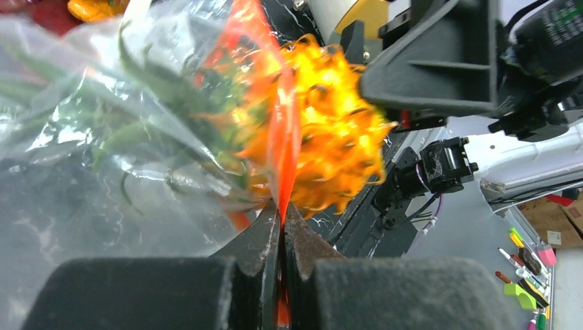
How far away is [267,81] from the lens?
132 mm

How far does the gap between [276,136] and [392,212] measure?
1.597 ft

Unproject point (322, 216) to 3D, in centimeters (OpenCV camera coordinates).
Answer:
(5.9, 7.8, 48.1)

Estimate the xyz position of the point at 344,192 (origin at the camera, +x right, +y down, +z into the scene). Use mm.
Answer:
(30, 12, 150)

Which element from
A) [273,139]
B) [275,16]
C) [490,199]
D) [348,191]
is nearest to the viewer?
[273,139]

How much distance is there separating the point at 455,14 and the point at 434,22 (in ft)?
0.069

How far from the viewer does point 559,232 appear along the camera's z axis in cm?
237.0

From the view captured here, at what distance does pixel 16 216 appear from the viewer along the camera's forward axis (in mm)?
291

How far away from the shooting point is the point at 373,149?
0.144 metres

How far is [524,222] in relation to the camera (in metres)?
0.833

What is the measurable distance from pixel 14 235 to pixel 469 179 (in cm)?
60.3

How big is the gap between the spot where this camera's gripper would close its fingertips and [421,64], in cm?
10.5

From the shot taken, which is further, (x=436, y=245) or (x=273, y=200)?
(x=436, y=245)

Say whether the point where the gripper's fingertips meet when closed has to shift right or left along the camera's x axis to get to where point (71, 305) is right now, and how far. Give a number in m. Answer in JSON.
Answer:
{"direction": "left", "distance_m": 0.021}

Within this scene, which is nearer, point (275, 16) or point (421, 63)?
point (421, 63)

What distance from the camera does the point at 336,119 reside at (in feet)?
0.447

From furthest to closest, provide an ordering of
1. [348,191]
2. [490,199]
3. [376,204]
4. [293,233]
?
[490,199] > [376,204] > [348,191] > [293,233]

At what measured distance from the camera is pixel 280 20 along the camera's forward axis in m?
0.601

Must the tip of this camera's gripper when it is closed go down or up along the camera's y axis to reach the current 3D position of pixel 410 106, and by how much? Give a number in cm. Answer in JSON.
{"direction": "up", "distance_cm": 5.1}

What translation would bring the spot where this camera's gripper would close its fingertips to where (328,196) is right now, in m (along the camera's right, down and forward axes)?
(0.023, -0.004, 0.001)

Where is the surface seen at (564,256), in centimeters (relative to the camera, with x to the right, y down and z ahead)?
(229.2, 72.8, 242.2)

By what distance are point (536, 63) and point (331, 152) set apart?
0.192 m

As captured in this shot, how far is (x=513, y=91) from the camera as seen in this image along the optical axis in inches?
9.48

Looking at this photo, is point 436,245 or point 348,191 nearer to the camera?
point 348,191

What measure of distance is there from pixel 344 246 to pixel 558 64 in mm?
355

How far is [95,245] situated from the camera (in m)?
0.316

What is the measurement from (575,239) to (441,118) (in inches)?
122.30
